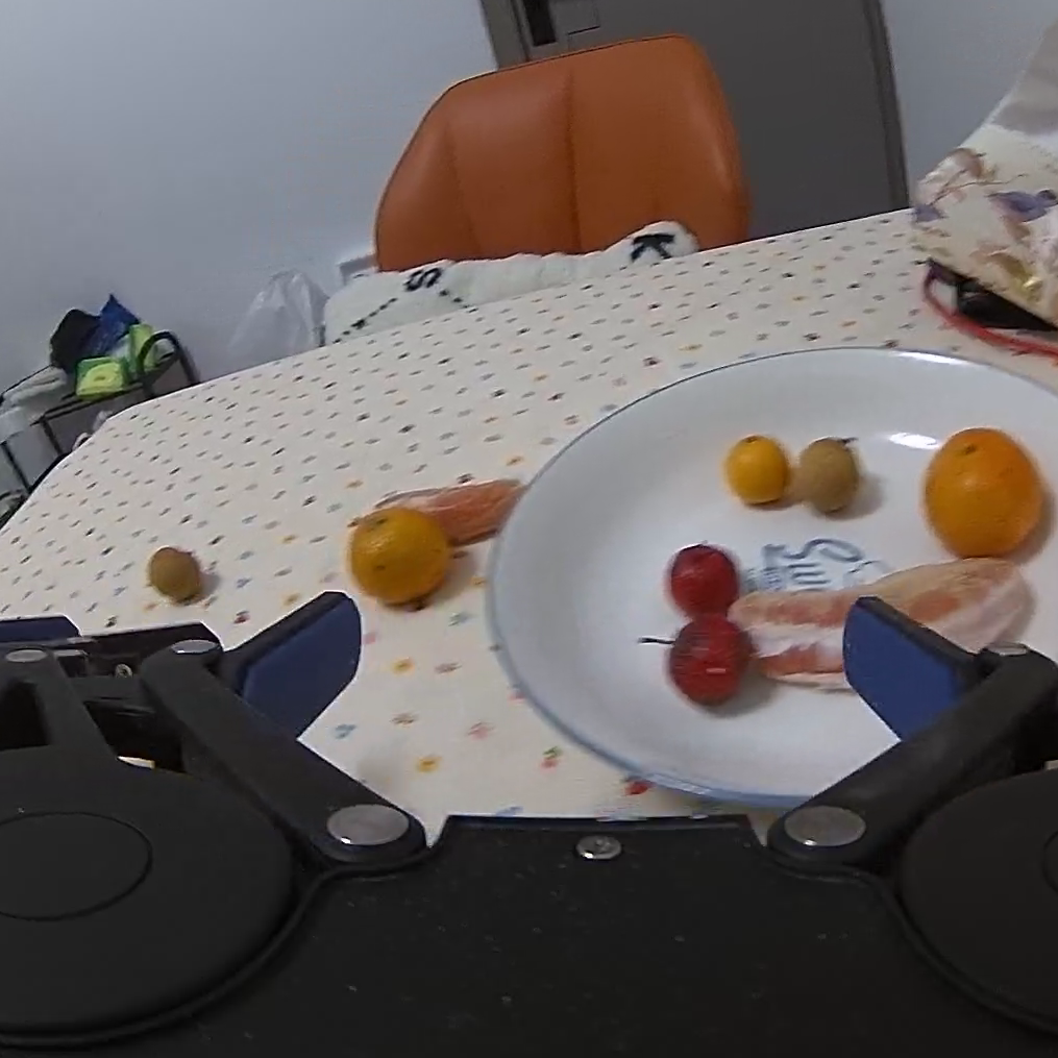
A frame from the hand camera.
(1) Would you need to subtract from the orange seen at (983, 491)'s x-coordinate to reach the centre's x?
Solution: Yes.
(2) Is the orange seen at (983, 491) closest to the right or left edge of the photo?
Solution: Right.
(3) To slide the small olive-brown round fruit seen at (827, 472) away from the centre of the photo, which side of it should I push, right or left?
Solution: Left.
